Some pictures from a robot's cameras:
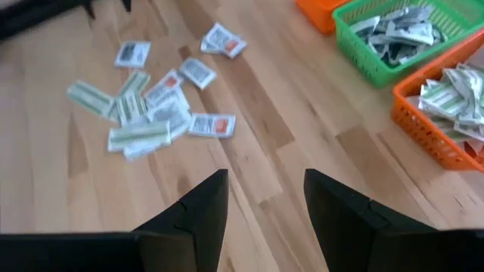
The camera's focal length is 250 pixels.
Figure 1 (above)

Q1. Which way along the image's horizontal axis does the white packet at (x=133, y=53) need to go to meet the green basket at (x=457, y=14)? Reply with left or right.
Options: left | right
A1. right

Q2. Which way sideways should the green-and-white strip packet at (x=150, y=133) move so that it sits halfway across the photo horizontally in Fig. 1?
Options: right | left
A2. right

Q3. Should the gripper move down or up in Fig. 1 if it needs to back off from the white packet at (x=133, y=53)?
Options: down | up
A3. down

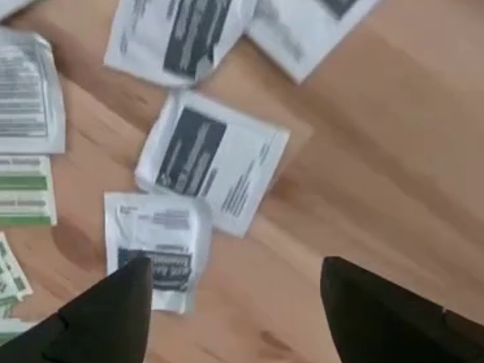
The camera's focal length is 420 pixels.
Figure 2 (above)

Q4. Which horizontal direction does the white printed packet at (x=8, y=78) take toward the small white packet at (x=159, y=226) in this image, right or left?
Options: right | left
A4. right

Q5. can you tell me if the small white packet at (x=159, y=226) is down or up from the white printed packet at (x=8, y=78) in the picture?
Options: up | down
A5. down

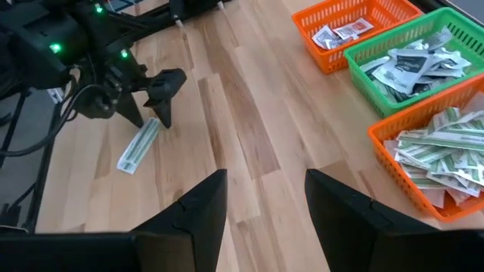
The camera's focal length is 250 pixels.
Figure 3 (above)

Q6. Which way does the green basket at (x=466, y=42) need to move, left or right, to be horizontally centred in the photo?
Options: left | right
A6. left

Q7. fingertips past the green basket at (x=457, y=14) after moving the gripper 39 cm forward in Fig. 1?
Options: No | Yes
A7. Yes

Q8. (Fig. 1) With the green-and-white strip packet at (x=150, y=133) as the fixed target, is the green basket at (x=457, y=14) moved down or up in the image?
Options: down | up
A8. down

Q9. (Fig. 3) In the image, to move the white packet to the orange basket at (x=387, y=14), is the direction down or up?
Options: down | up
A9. up

